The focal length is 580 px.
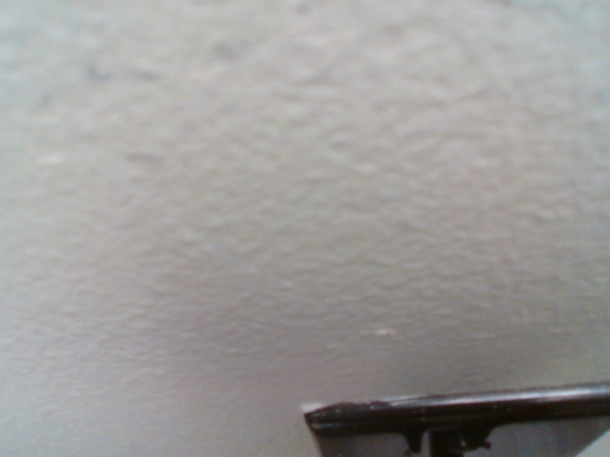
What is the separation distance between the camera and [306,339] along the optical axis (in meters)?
0.091

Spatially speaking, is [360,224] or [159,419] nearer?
[360,224]

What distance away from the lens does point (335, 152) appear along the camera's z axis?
2.14 inches

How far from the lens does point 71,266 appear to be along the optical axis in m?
0.069

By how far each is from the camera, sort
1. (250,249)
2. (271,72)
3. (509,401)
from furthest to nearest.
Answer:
(509,401), (250,249), (271,72)

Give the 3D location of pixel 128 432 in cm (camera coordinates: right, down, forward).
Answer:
(-3.9, 4.6, 12.9)

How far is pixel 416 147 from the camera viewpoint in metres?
0.054

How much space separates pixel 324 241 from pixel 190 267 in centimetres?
1.7

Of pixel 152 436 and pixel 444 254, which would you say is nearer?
pixel 444 254

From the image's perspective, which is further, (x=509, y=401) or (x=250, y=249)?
(x=509, y=401)

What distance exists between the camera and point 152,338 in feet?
0.287

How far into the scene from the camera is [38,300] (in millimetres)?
75

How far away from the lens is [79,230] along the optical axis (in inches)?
2.47

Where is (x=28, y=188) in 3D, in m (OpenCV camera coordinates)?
(-0.027, -0.003, 0.056)

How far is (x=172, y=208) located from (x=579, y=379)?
9.3 cm

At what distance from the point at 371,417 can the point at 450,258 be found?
0.061 metres

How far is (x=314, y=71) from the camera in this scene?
47 mm

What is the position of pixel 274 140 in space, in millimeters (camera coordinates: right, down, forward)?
(-3, -8, 53)

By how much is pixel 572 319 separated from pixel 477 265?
0.027 meters

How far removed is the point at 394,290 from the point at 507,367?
0.042 meters

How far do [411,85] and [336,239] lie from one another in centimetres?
2.4

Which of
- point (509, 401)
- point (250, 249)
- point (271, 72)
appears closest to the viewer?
point (271, 72)

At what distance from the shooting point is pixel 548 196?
0.204ft
